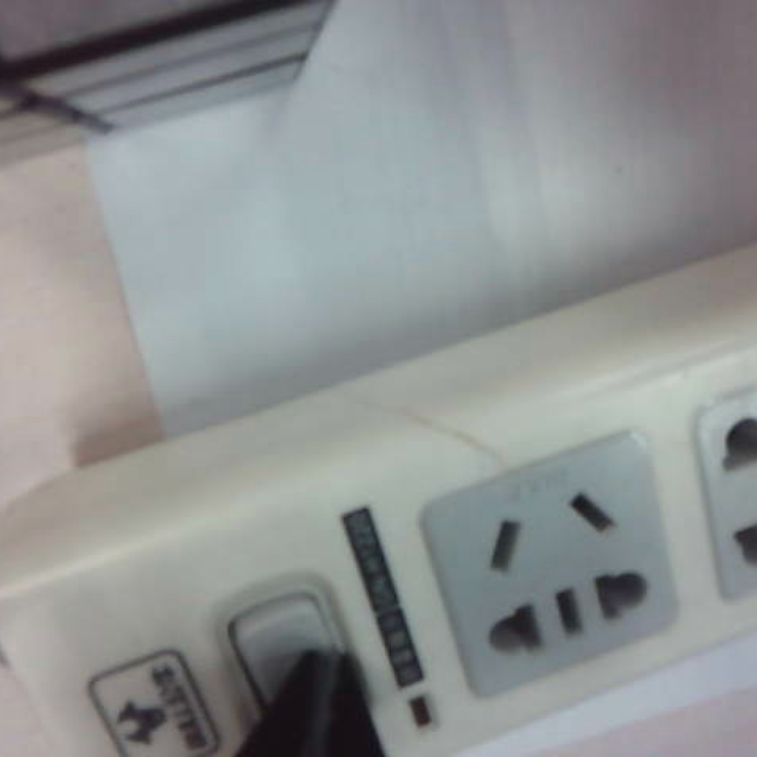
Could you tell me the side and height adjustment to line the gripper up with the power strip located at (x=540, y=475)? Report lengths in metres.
right by 0.029, up by 0.019
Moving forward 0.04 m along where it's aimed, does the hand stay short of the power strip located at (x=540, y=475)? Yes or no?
No.
